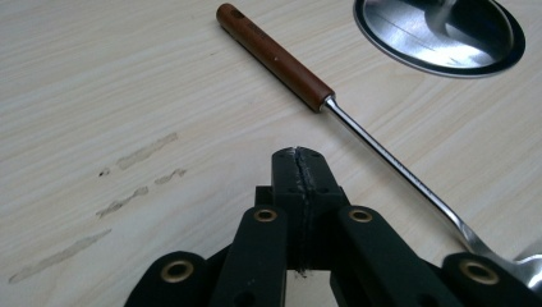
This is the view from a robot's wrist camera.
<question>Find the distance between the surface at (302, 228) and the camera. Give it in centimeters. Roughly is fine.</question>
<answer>8 cm</answer>
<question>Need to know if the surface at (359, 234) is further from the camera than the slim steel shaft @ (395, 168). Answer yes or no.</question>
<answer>no</answer>
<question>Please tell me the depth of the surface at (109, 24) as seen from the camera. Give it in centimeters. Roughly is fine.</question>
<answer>23 cm</answer>
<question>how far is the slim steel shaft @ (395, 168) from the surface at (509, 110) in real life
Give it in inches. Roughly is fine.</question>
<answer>4 in</answer>
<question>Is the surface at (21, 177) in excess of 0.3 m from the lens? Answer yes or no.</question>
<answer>no</answer>
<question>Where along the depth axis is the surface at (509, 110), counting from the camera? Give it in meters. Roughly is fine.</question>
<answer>0.20 m</answer>
